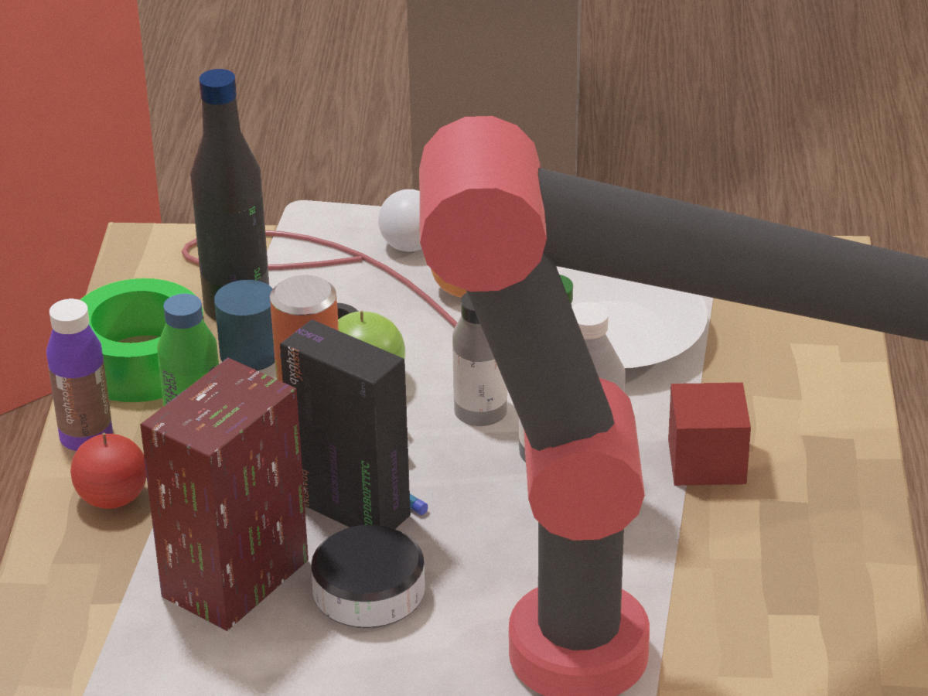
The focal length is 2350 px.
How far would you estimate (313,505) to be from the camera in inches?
73.09

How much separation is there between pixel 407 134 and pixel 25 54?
974mm

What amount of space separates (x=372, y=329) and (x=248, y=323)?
110 millimetres

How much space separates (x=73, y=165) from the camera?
3.143 meters

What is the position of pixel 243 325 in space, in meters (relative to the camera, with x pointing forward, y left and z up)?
(1.979, 0.186, 0.019)

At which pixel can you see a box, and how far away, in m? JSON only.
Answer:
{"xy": [226, 492], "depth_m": 1.683}

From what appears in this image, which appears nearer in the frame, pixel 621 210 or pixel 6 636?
pixel 621 210

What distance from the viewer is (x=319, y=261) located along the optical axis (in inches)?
84.28

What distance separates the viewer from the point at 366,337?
194.2 centimetres

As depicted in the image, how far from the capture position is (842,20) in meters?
4.148

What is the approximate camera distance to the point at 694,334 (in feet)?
6.579

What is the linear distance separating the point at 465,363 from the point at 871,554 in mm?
360

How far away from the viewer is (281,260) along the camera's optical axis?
2.142 m

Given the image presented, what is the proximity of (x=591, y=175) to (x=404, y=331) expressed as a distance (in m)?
1.739

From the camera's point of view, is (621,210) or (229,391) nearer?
(621,210)

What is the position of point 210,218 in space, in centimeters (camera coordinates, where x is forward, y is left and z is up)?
(200.1, 21.6, 11.0)

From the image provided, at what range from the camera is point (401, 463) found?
181.3 cm

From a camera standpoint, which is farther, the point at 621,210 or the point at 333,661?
the point at 333,661
